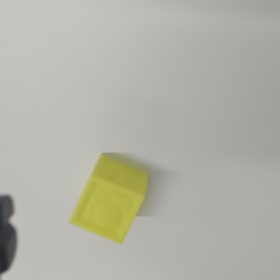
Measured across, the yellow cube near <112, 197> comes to 5.4 cm.
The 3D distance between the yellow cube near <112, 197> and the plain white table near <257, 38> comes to 20.7 cm.
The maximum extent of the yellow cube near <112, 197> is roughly 7.9 cm.
